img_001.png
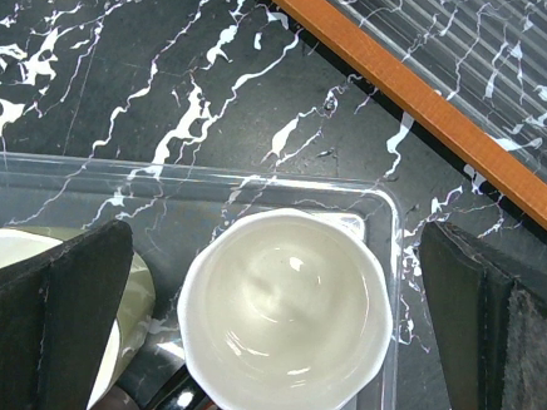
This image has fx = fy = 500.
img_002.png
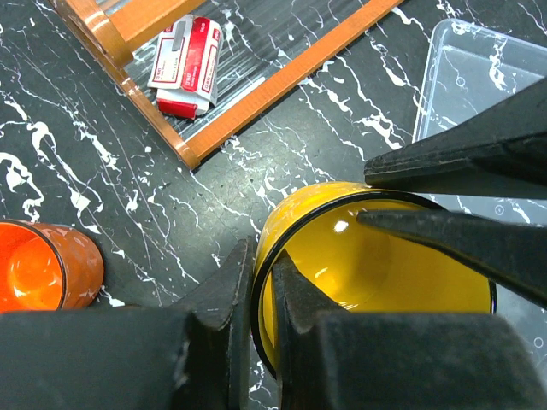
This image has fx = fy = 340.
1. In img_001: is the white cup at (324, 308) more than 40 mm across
yep
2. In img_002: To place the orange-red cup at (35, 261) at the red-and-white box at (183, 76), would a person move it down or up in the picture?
up
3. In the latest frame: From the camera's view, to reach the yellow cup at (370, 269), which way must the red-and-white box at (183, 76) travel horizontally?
right
